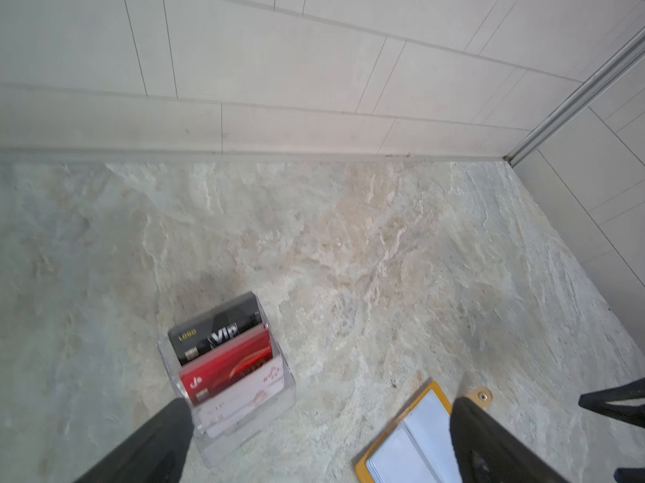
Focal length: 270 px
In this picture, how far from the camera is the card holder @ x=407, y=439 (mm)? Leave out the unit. 320
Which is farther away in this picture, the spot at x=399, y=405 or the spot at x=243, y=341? spot at x=399, y=405
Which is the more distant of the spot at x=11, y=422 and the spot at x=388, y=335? spot at x=388, y=335
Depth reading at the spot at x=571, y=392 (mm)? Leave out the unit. 449
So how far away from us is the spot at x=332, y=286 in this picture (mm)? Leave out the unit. 405
